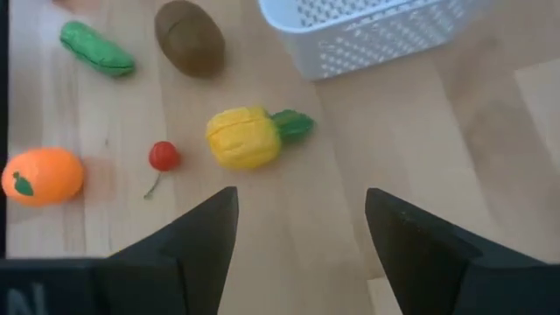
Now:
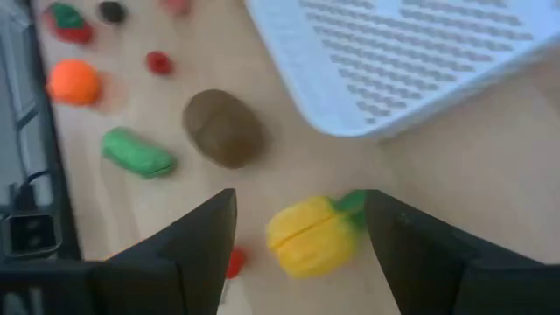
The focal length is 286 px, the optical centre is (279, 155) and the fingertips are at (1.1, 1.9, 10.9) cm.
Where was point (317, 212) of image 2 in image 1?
[251, 114]
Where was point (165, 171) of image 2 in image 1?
[123, 71]
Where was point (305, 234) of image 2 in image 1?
[237, 127]
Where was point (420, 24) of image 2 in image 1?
out of view
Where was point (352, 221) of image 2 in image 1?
[278, 128]
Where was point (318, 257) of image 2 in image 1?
[244, 146]
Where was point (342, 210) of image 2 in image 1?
[272, 118]
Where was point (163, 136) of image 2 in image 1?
[126, 42]
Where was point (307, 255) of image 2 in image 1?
[235, 144]
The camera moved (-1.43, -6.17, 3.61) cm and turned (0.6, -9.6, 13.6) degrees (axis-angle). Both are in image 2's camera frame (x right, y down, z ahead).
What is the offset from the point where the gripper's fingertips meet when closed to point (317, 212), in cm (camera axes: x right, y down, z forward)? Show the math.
Same point in image 1: (251, 114)
Lens distortion: small
With the camera's turn undone = (251, 114) rotated by (-0.6, 9.6, -13.6) degrees = (290, 119)
Parallax in y = 119 - 212 = -93 px
Pixels from centre = 119 - 155 = -36 px
Depth = (focal length * move down - pixels from centre * move ahead) / parallax = (286 * (-6.17) - (-36) * 3.61) / (-93) = (-1764.62 - (-129.96)) / (-93) = -1634.66 / (-93) = 17.6 cm
Right of the camera = (x - centre x) * depth / focal length = (317 - 279) * 17.6 / 286 = 2.3 cm
Down from the camera = (y - centre y) * depth / focal length = (212 - 155) * 17.6 / 286 = 3.5 cm
From the fingertips = (right, down, depth) - fingertips = (2.3, 3.5, 17.6) - (1.1, 1.9, 10.9) = (1.2, 1.6, 6.7) cm
Is that point where the fingertips would close? no
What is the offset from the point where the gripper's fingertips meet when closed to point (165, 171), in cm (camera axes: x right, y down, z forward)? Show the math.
Same point in image 1: (123, 71)
Lens distortion: small
With the camera's turn undone = (123, 71) rotated by (-0.6, 9.6, -13.6) degrees = (167, 111)
Parallax in y = 111 - 171 = -60 px
Pixels from centre = 111 - 155 = -44 px
Depth = (focal length * move down - pixels from centre * move ahead) / parallax = (286 * (-6.17) - (-44) * 3.61) / (-60) = (-1764.62 - (-158.84)) / (-60) = -1605.78 / (-60) = 26.8 cm
Right of the camera = (x - centre x) * depth / focal length = (165 - 279) * 26.8 / 286 = -10.7 cm
Down from the camera = (y - centre y) * depth / focal length = (171 - 155) * 26.8 / 286 = 1.5 cm
From the fingertips = (right, down, depth) - fingertips = (-10.7, 1.5, 26.8) - (1.1, 1.9, 10.9) = (-11.8, -0.4, 15.9) cm
Is that point where the fingertips would close? no
